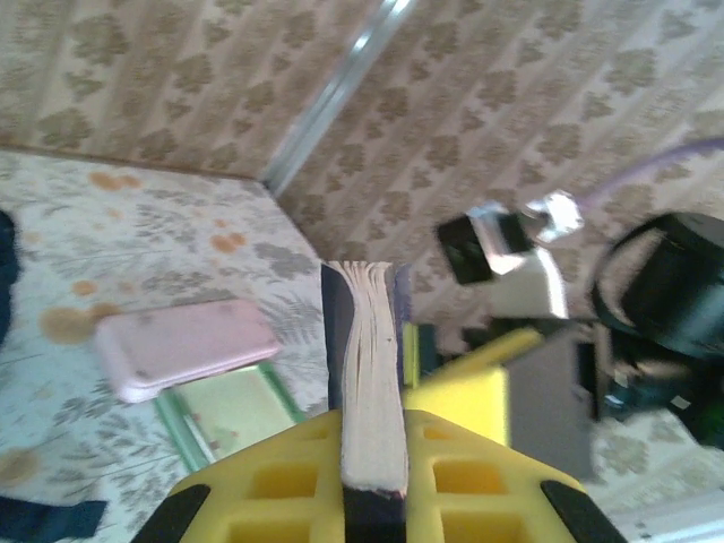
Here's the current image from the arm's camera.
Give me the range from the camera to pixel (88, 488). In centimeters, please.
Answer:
34.5 centimeters
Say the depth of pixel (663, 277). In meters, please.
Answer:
0.227 meters
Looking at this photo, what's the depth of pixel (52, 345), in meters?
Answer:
0.405 meters
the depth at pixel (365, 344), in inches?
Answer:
3.4 inches
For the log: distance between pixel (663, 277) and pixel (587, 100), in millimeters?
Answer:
556 millimeters
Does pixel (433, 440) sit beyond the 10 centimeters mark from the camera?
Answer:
no
